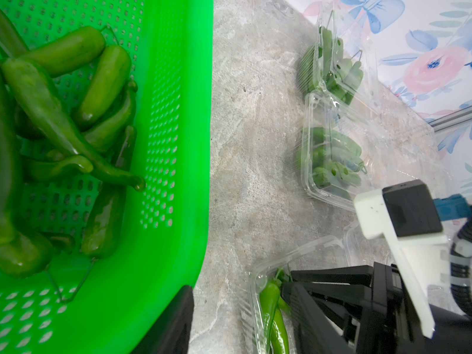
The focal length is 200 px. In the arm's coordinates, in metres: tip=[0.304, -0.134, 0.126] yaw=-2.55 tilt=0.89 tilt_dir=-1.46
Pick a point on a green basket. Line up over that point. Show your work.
Green basket: at (17, 319)
Where the gripper would land: (184, 268)
Gap right in the image ≈ -0.096 m
Gap up in the image ≈ -0.012 m
Image right, in the arm's axes = (cos(yaw), sin(yaw)) = (cos(-2.55), sin(-2.55)) = (-0.830, -0.558)
Image up, in the arm's axes = (-sin(yaw), cos(yaw)) = (0.558, -0.830)
Move = gap right * image right + gap up * image up = -0.096 * (-0.830, -0.558) + (-0.012) * (0.558, -0.830) = (0.073, 0.064) m
Goal = tip + move = (0.304, -0.134) + (0.073, 0.064) = (0.377, -0.070) m
Length of the move = sqrt(0.073^2 + 0.064^2) = 0.097 m
Lined up before moving (within 0.02 m)? 0.097 >= 0.02, so no
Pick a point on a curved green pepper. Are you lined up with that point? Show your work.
Curved green pepper: at (31, 84)
Where the gripper would land: (184, 268)
Gap right in the image ≈ -0.113 m
Gap up in the image ≈ 0.107 m
Image right, in the arm's axes = (cos(yaw), sin(yaw)) = (cos(-2.55), sin(-2.55)) = (-0.830, -0.558)
Image up, in the arm's axes = (-sin(yaw), cos(yaw)) = (0.558, -0.830)
Move = gap right * image right + gap up * image up = -0.113 * (-0.830, -0.558) + 0.107 * (0.558, -0.830) = (0.153, -0.026) m
Goal = tip + move = (0.304, -0.134) + (0.153, -0.026) = (0.457, -0.160) m
Length of the move = sqrt(0.153^2 + (-0.026)^2) = 0.155 m
Lined up (within 0.02 m)? 0.155 >= 0.02, so no
